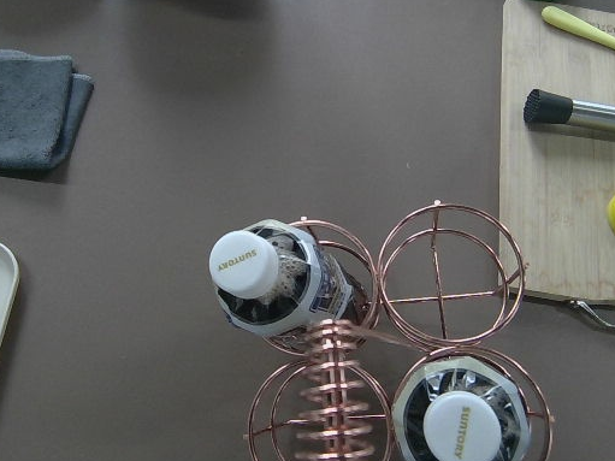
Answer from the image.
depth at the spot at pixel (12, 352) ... 18 in
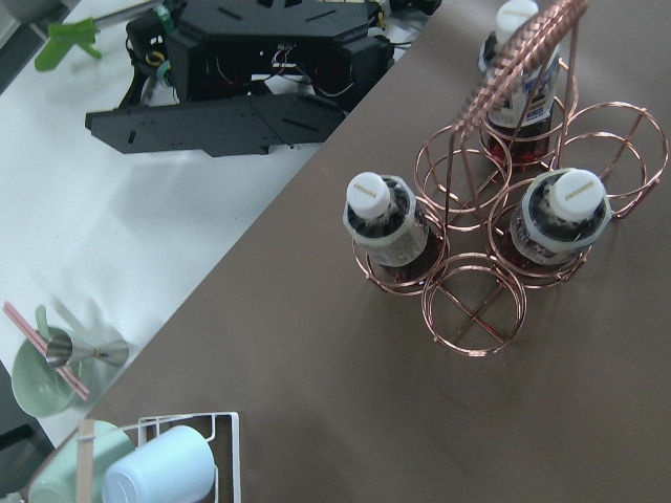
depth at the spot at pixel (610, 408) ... 18 in
